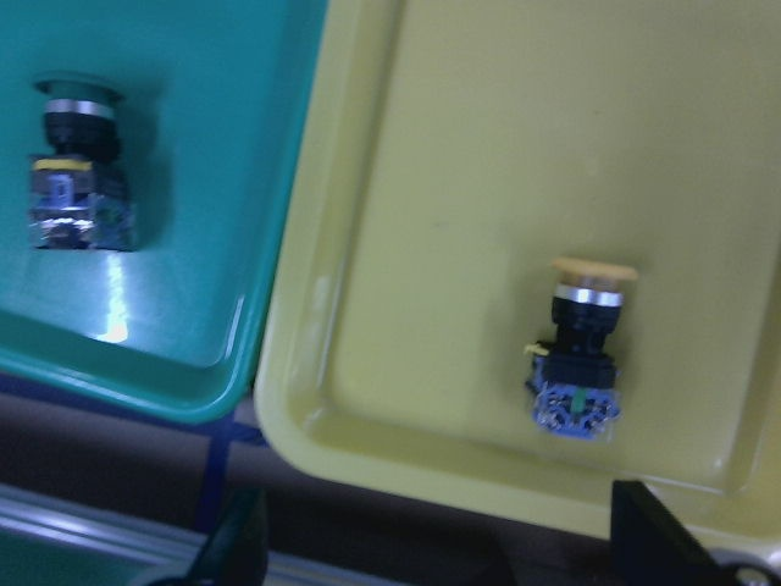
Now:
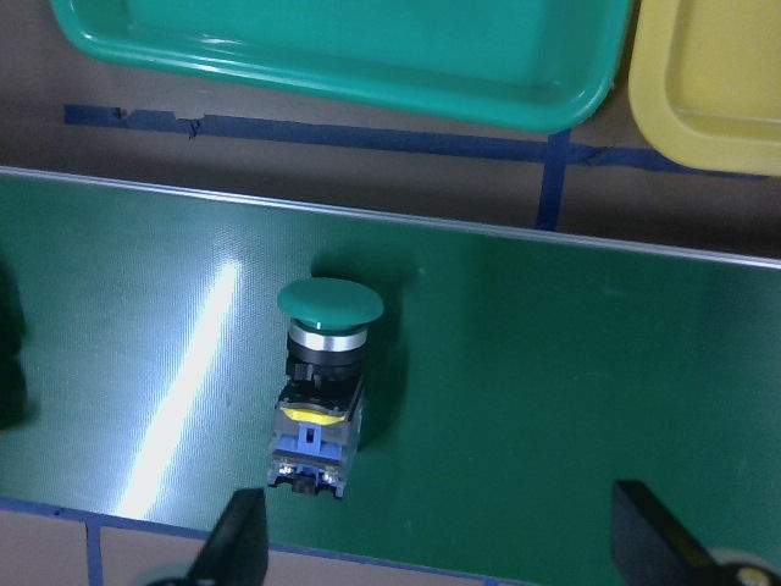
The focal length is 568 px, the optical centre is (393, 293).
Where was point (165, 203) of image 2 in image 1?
out of view
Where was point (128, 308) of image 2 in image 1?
out of view
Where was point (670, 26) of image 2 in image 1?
[294, 347]
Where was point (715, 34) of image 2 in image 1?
[365, 342]
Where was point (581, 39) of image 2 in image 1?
[233, 338]
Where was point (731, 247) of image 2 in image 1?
[383, 534]
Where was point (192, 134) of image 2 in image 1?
out of view
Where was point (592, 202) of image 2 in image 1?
[255, 477]
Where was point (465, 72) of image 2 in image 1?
[142, 345]
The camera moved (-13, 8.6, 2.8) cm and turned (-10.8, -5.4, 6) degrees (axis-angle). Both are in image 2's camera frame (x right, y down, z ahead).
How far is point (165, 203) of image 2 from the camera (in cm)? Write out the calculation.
In image 1: out of view, so can't triangulate
Depth by eye ~ 22.4 cm
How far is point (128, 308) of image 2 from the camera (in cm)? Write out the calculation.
In image 1: out of view, so can't triangulate
Depth by eye ~ 23.6 cm
